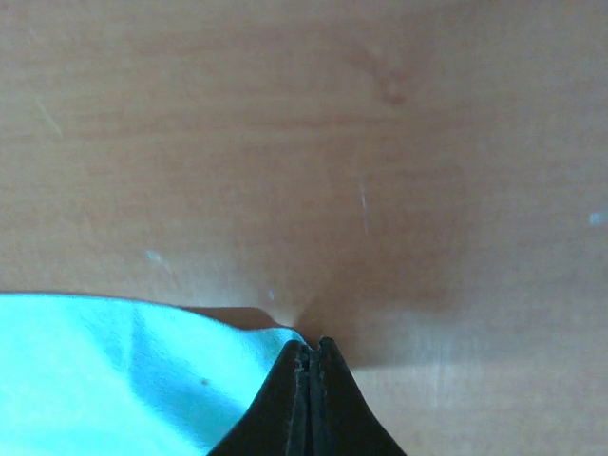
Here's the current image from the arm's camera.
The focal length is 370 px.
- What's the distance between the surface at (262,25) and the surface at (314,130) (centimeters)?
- About 2.4 cm
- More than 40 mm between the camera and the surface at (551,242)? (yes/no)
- Yes
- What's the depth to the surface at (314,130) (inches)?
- About 3.2 in
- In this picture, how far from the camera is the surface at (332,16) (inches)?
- About 2.9 in
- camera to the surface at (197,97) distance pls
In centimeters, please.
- About 8.2 cm
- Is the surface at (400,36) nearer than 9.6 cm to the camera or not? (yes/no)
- Yes
